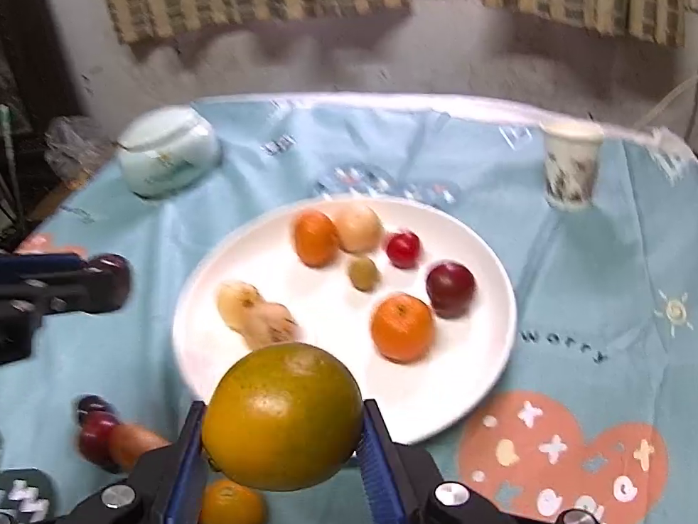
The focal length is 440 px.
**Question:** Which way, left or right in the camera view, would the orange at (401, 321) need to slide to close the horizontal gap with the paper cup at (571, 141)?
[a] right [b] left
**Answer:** a

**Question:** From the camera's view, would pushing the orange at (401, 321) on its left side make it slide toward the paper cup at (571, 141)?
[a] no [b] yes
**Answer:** b

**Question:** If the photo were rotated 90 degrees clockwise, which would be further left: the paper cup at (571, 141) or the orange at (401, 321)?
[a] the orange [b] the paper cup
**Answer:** a

